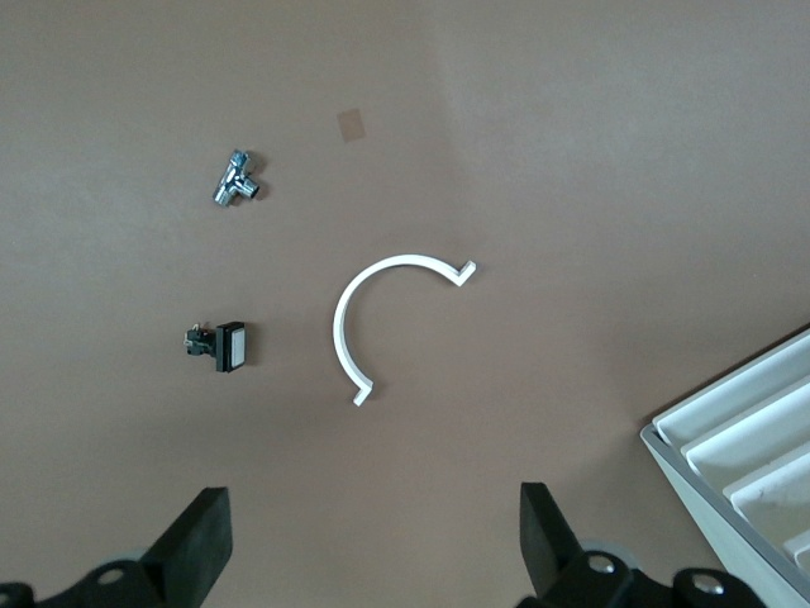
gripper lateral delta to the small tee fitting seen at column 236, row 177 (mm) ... left by 170
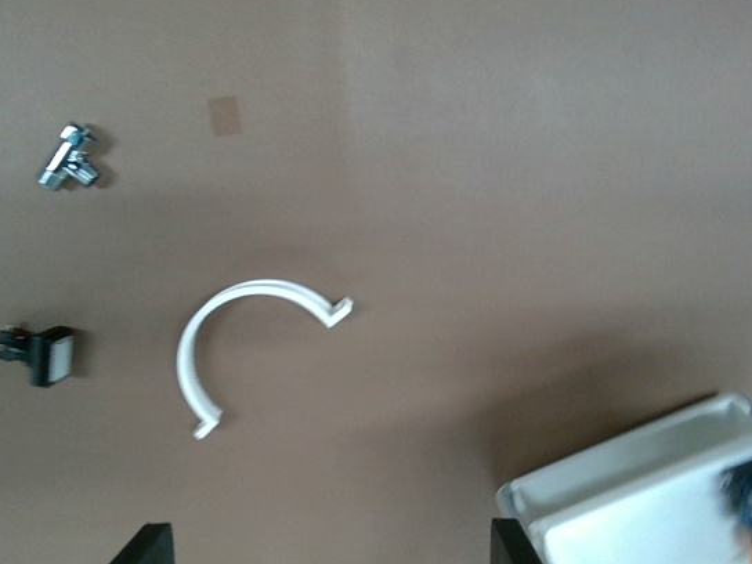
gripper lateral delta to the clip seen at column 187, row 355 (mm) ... left by 160
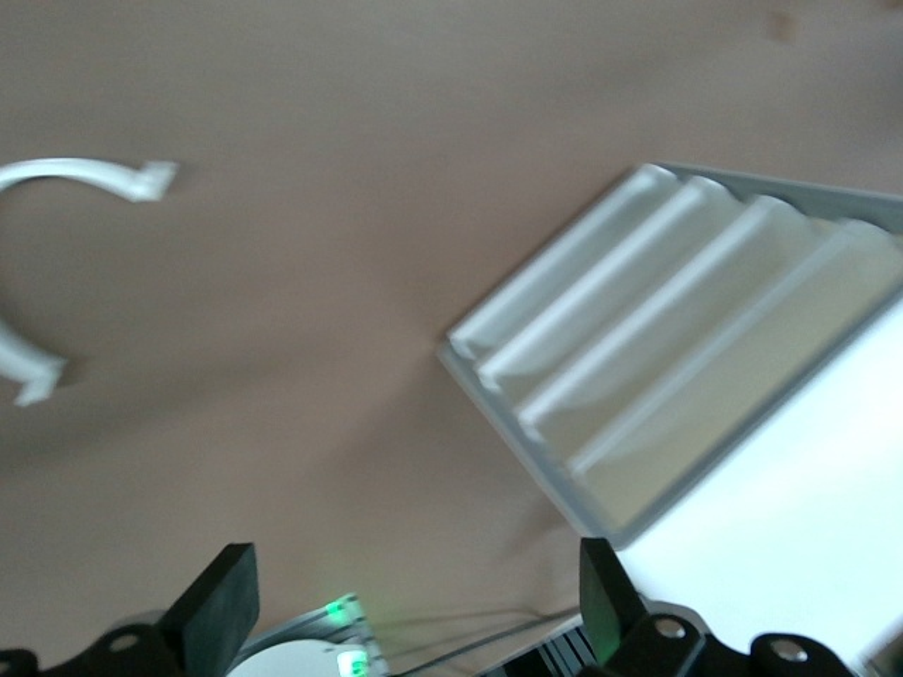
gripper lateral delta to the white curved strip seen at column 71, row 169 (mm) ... left by 245
